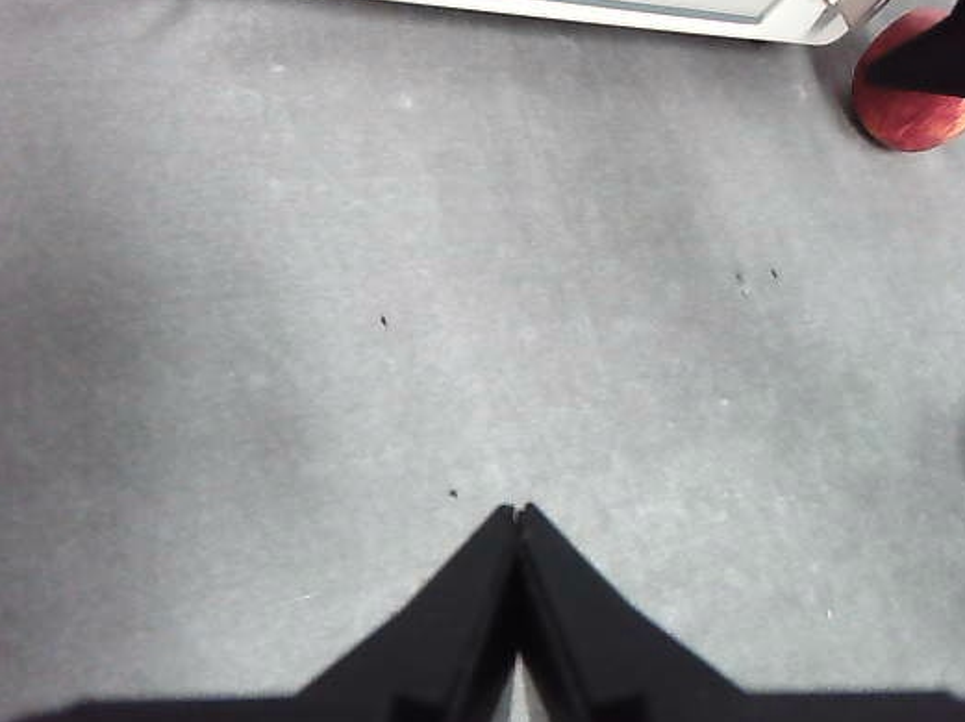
> Can you tell me the distance from the gripper's fingers to the apple (centimetres)?
44.4 centimeters
